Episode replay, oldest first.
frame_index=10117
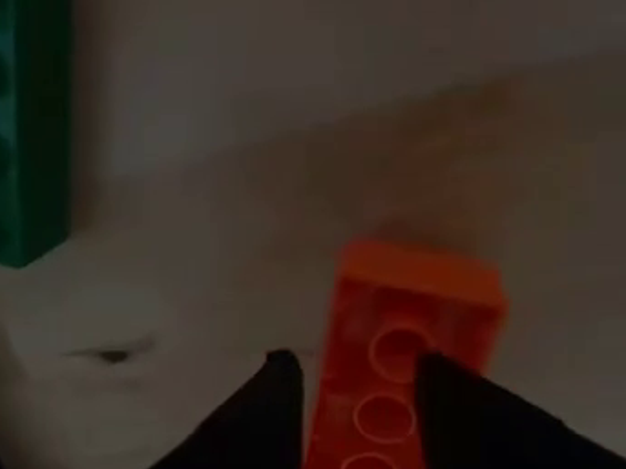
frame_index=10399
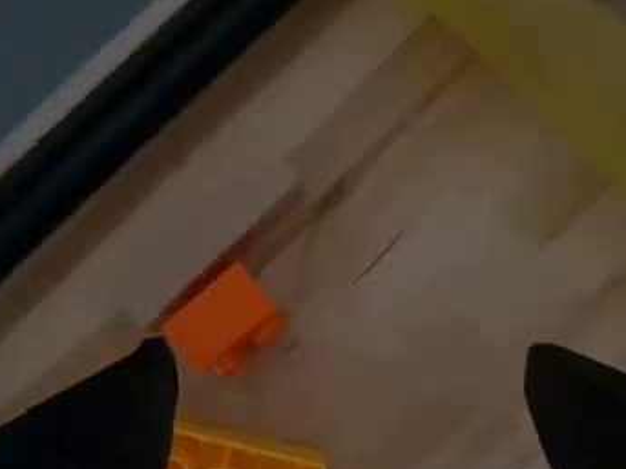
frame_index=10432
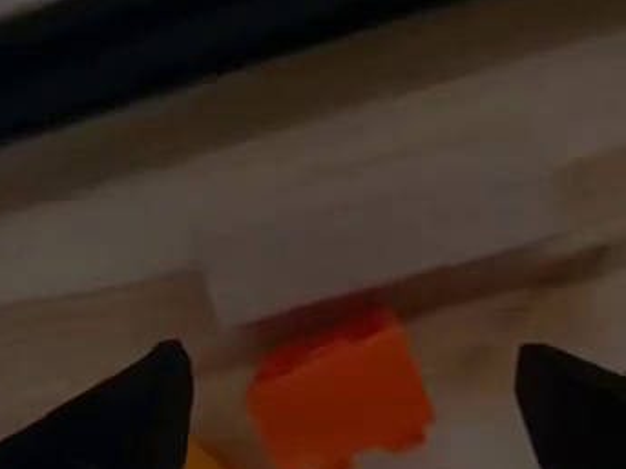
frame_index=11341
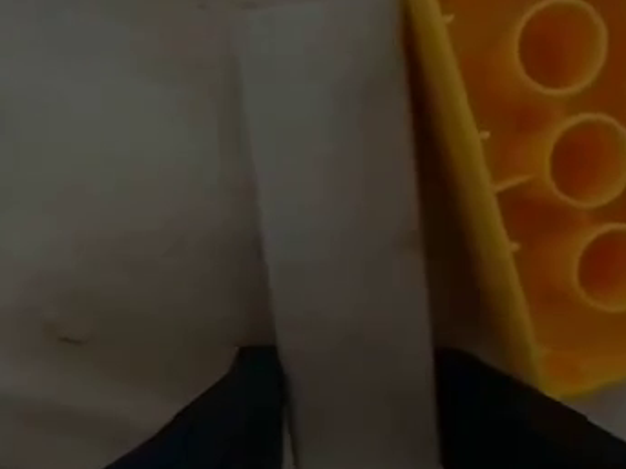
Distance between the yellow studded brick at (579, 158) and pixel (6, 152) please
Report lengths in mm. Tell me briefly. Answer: My estimate is 94 mm.
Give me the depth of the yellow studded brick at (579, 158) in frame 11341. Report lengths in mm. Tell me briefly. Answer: The yellow studded brick at (579, 158) in frame 11341 sits about 86 mm away.
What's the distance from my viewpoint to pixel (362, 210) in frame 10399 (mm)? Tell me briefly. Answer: It's about 217 mm away.
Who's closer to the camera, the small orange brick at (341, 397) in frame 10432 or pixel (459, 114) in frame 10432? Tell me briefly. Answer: It looks like the small orange brick at (341, 397) in frame 10432 is nearer.
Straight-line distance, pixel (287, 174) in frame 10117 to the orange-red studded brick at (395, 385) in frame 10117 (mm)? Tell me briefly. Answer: approx 51 mm
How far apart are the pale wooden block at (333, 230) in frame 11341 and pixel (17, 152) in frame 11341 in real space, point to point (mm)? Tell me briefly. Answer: Roughly 58 mm.
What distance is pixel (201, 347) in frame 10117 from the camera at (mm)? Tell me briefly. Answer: Close to 151 mm.
